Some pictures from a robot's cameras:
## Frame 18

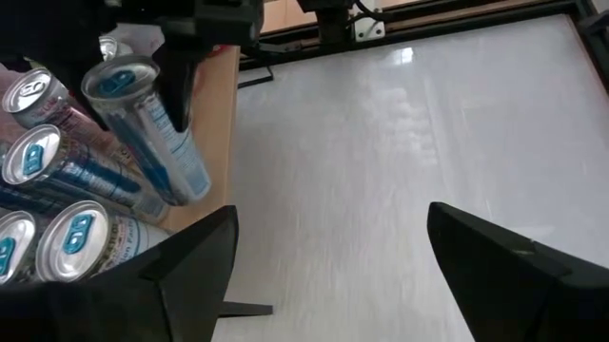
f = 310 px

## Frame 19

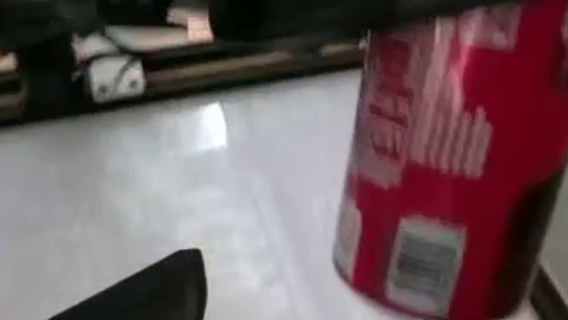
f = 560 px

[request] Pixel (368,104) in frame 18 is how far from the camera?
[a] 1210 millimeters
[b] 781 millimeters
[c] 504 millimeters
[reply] c
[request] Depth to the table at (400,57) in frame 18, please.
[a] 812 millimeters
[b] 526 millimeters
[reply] b
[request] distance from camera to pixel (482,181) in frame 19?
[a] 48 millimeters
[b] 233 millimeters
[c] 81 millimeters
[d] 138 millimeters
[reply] d
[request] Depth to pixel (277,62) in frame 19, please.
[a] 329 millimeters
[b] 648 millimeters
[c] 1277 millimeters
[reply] b
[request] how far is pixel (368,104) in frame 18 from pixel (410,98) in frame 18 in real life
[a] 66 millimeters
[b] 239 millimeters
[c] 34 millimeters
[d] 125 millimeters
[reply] a
